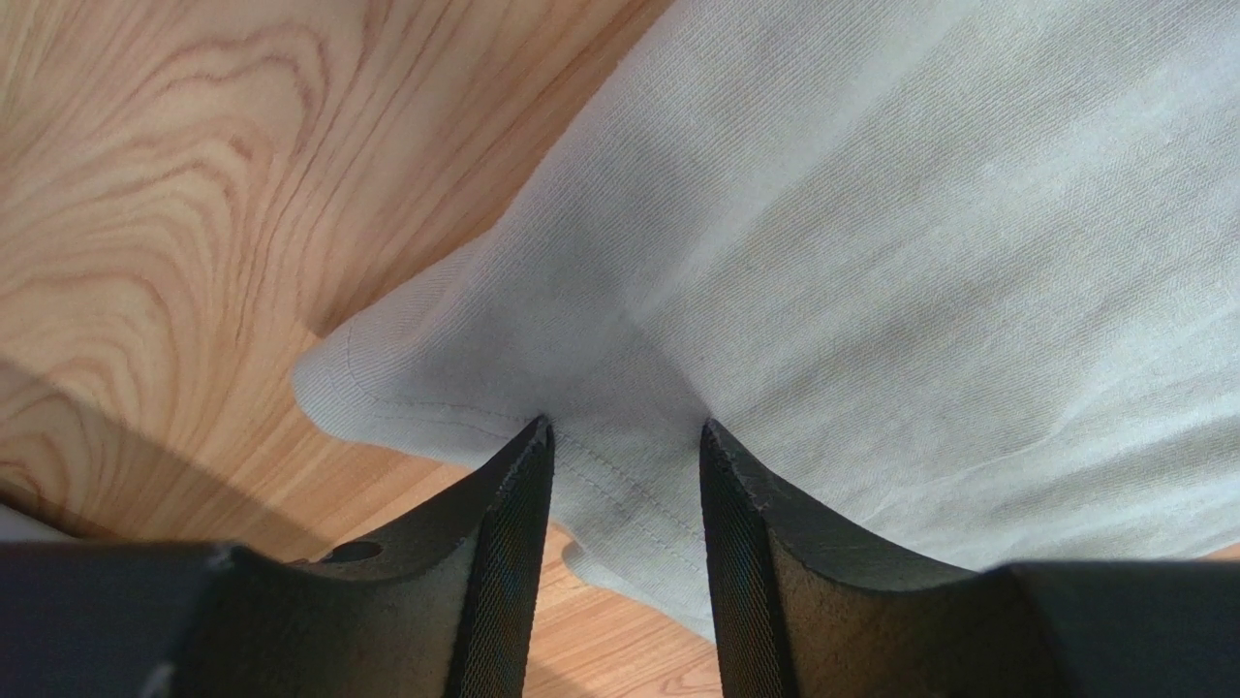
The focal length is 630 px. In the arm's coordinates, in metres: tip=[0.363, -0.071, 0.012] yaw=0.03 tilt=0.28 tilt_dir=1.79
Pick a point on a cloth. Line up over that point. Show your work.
Cloth: at (903, 262)
Spot straight below the gripper: (626, 429)
Offset right in the image ≈ 0.053 m
Offset up in the image ≈ 0.047 m
Image right, in the arm's axes = (cos(yaw), sin(yaw)) = (cos(0.03), sin(0.03)) = (1.000, 0.030)
Image up, in the arm's axes = (-sin(yaw), cos(yaw)) = (-0.030, 1.000)
Move = offset right · image right + offset up · image up = 0.053 · (1.000, 0.030) + 0.047 · (-0.030, 1.000) = (0.052, 0.049) m
Target = tip + move = (0.363, -0.071) + (0.052, 0.049) = (0.415, -0.022) m
Length of the move = √(0.052² + 0.049²) = 0.071 m
Lined up to begin with (within 0.02 m)? 0.071 ≥ 0.02, so no
